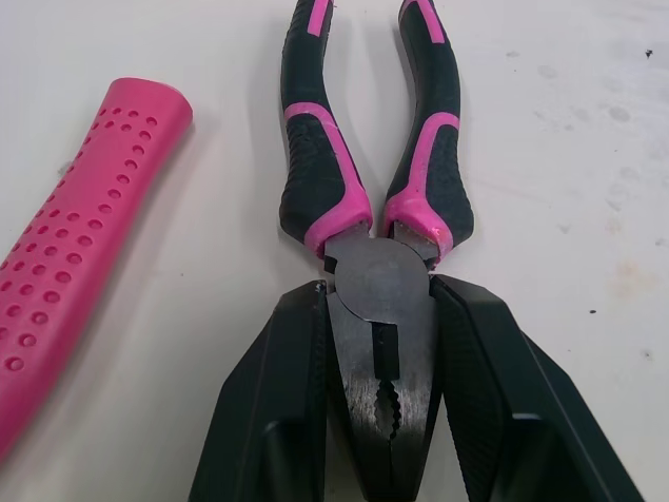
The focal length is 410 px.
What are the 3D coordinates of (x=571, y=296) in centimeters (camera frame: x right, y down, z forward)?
(6.3, 1.2, 10.8)

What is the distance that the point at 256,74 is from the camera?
141 millimetres

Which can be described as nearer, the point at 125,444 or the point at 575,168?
the point at 125,444

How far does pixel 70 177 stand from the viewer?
98 millimetres

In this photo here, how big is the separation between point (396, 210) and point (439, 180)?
1.5 cm

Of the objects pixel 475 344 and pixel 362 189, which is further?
pixel 362 189

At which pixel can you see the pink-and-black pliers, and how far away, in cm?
(366, 210), 10.0 cm

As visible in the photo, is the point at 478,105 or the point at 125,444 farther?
the point at 478,105

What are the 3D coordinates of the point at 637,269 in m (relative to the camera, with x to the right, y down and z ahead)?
(0.084, 0.005, 0.112)

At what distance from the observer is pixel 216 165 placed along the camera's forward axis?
0.400 ft

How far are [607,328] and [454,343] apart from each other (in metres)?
0.056

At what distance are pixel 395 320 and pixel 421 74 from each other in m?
0.086

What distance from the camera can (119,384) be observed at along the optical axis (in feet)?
0.293

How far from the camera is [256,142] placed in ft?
0.417

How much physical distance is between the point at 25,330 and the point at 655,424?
0.449ft

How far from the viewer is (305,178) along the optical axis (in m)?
0.102

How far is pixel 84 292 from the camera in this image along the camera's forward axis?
3.48 inches

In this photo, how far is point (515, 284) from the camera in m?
0.110
